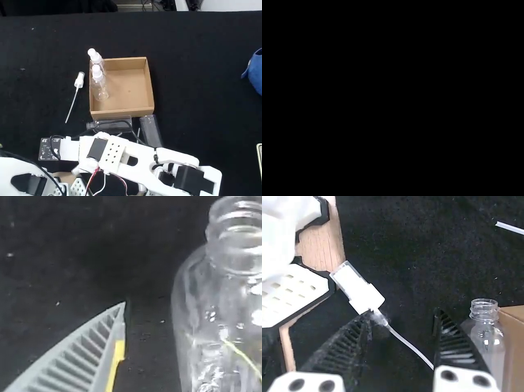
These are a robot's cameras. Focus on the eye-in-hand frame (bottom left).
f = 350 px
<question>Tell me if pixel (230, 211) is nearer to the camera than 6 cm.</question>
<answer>No</answer>
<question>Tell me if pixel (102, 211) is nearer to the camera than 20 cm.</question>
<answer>Yes</answer>
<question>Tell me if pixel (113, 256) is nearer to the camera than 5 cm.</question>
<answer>No</answer>
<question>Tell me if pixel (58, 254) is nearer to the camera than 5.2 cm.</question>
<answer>No</answer>
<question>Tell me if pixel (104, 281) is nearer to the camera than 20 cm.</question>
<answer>Yes</answer>
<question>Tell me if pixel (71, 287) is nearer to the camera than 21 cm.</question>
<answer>Yes</answer>
